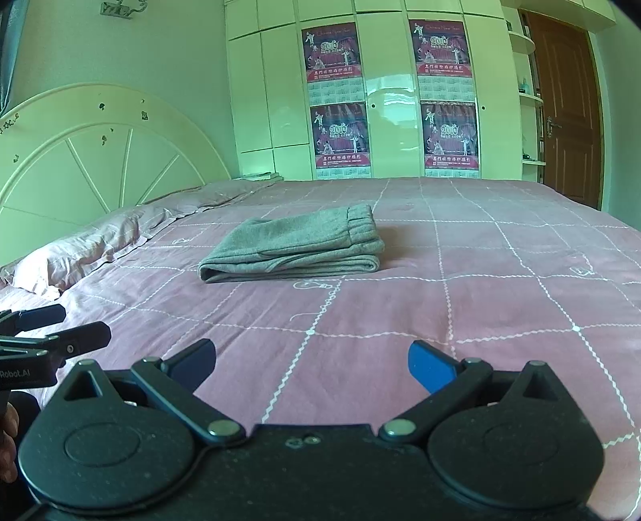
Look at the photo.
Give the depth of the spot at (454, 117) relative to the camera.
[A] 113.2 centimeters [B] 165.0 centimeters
[B]
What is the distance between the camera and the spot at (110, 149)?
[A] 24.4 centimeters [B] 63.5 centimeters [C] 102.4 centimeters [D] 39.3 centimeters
[C]
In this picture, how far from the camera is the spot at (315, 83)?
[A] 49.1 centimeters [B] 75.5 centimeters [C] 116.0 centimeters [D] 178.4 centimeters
[D]
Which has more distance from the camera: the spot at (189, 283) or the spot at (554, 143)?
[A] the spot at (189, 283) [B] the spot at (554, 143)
[B]
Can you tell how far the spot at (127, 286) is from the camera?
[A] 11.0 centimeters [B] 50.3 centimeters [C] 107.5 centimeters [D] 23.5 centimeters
[B]
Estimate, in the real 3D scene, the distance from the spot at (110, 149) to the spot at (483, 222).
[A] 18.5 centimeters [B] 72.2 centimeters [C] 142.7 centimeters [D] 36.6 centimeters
[C]
